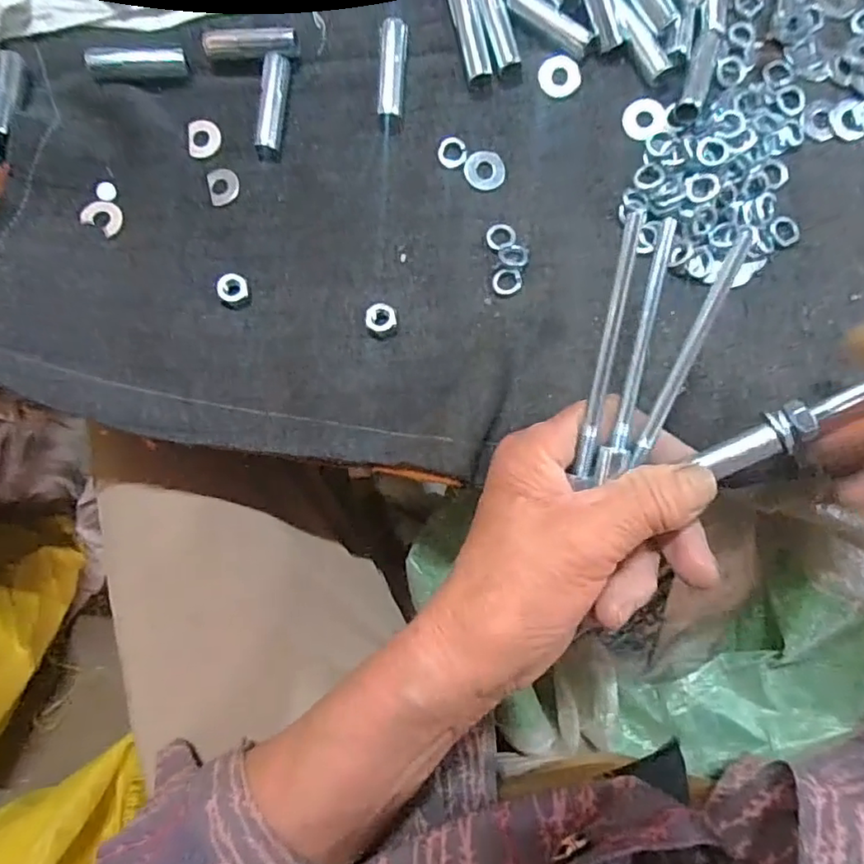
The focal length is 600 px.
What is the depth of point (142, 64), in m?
0.28
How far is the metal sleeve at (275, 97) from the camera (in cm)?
28.0
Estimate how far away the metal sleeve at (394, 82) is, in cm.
27.5
